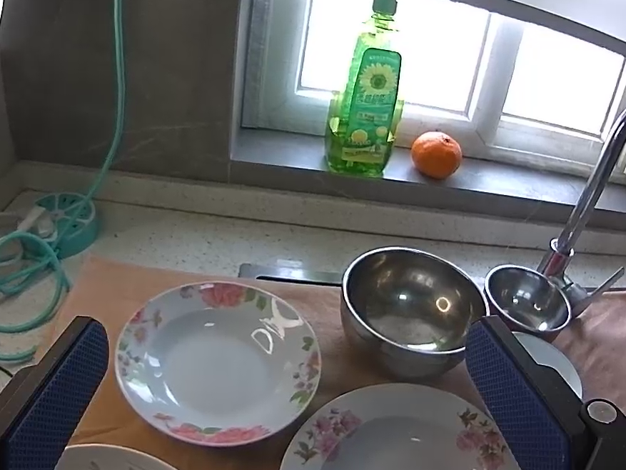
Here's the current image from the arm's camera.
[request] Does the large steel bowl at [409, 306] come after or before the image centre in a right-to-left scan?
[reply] before
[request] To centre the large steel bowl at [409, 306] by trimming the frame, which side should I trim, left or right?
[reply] left
